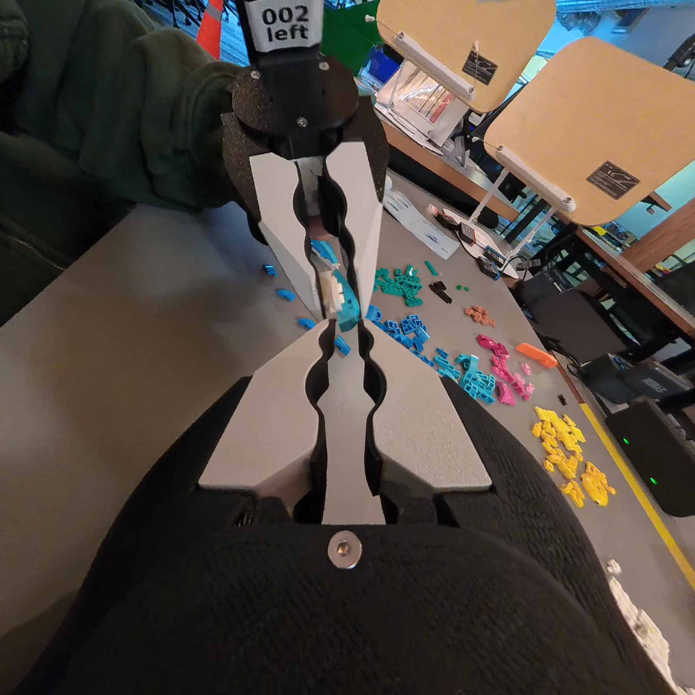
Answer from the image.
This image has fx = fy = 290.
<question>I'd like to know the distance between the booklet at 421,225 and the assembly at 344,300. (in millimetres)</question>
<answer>513</answer>
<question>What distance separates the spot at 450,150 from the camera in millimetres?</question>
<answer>890</answer>
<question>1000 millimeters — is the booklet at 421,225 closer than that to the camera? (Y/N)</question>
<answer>Y</answer>
